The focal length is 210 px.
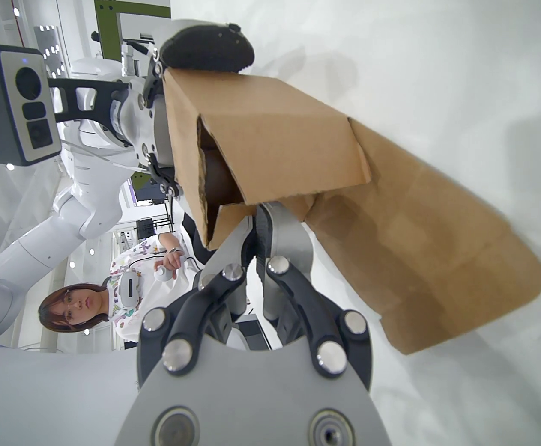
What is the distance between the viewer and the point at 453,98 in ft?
0.212

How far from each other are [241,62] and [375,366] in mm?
215

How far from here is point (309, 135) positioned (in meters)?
0.090

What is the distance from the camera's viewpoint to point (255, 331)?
60.6 cm

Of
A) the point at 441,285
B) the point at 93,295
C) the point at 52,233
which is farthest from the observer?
the point at 93,295

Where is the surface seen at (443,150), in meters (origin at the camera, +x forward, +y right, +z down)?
(0.073, 0.065, -0.027)

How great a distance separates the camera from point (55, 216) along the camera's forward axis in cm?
37.9

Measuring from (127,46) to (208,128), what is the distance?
0.640ft

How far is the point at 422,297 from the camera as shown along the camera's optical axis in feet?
0.307

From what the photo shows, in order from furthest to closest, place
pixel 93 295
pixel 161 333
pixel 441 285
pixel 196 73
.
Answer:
pixel 93 295 → pixel 196 73 → pixel 441 285 → pixel 161 333

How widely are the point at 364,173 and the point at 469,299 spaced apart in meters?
0.068

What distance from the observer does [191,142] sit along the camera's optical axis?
0.089 metres

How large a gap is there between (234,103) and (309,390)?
4.08 inches

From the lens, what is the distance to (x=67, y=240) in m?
0.391

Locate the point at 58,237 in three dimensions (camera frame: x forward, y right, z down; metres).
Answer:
(0.379, -0.429, 0.031)

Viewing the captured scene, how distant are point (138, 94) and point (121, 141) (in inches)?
2.79

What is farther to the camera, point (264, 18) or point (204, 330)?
point (264, 18)

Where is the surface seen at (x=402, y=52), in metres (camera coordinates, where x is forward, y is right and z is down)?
(0.074, 0.053, -0.069)

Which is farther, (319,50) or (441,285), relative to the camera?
(319,50)

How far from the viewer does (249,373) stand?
5.6cm

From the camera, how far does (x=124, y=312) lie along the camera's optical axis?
0.802m

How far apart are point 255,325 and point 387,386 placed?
1.756ft

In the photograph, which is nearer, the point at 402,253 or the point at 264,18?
the point at 402,253
